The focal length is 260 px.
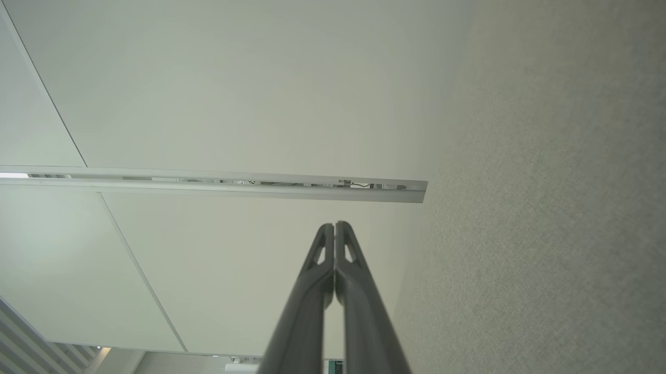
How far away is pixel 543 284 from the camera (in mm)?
156

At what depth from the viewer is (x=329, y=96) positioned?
0.60 meters

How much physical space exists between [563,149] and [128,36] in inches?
29.58

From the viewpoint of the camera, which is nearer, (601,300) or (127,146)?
(601,300)

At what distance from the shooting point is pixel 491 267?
213 millimetres

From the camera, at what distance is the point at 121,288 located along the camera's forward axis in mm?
924

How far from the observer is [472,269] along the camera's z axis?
243mm

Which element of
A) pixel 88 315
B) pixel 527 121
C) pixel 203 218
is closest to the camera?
pixel 527 121

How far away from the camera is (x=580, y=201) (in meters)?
0.14

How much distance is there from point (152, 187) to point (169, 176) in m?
0.05

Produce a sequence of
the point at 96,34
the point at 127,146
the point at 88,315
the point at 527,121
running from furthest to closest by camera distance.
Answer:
the point at 88,315, the point at 127,146, the point at 96,34, the point at 527,121

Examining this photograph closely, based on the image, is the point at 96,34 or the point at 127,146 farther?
the point at 127,146

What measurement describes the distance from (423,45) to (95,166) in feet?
2.98

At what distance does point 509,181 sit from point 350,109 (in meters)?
0.46

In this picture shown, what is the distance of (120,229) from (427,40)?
3.336ft

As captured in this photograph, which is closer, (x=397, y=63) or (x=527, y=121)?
(x=527, y=121)

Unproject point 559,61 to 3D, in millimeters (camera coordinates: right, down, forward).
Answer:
(146, -81, 159)

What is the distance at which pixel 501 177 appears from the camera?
0.21 metres

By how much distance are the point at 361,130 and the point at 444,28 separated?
0.27 meters

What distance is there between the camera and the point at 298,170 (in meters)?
0.71

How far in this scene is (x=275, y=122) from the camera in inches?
24.97

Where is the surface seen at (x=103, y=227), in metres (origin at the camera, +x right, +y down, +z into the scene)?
(-0.708, 0.130, 0.776)

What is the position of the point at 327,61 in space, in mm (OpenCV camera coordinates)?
(-10, -273, 559)
